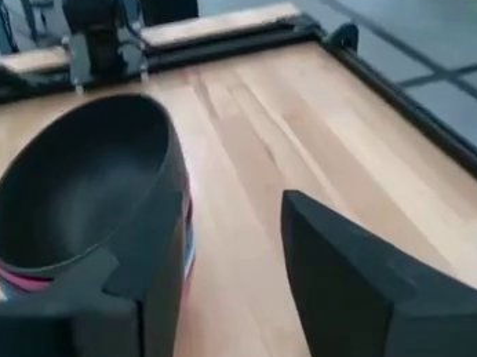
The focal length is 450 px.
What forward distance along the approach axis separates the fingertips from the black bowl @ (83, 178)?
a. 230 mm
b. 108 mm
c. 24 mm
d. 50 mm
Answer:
a
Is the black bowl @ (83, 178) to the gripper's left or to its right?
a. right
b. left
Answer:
b
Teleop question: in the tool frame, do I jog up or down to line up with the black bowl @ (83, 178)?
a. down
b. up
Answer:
a
